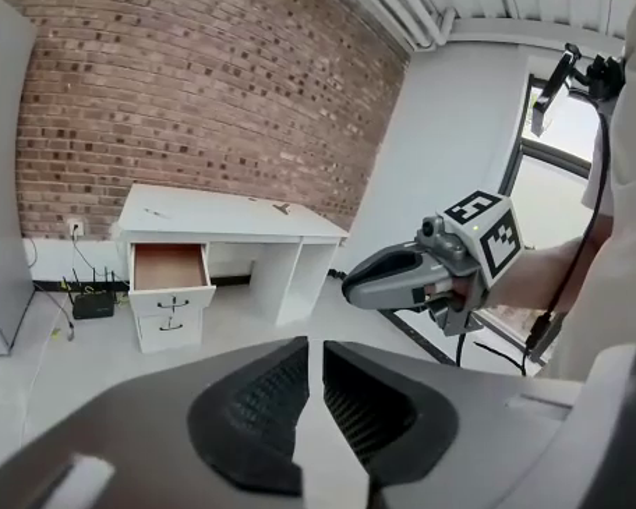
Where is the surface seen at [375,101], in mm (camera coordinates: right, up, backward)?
(515, 1339, -1548)

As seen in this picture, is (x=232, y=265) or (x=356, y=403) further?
(x=232, y=265)

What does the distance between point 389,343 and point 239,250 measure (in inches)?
56.86

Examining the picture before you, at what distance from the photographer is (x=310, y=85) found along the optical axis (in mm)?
1207

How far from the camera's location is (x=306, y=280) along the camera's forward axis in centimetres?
153.8

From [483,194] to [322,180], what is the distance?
161.1 cm

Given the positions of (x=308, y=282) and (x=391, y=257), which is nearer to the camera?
(x=391, y=257)

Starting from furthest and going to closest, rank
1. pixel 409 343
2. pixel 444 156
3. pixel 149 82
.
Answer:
pixel 409 343 > pixel 444 156 > pixel 149 82

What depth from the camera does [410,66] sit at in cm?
149.5

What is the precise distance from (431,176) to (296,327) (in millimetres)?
1614

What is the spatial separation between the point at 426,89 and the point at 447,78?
0.702ft

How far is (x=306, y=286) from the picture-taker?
1.546m

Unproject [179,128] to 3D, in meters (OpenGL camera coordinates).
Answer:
(-0.788, 0.700, -0.943)

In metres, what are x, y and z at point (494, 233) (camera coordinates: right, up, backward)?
(0.164, 0.017, -0.162)

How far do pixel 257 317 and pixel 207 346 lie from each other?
1.366 feet

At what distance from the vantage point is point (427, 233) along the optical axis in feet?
0.750

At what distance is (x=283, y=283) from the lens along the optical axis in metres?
1.325

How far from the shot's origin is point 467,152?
133.7 cm

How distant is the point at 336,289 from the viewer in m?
2.153

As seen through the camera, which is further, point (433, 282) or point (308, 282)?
point (308, 282)

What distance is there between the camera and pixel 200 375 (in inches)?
2.66

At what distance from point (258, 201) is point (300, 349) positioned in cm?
139.3

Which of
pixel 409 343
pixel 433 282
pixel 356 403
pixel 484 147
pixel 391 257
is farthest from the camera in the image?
pixel 409 343
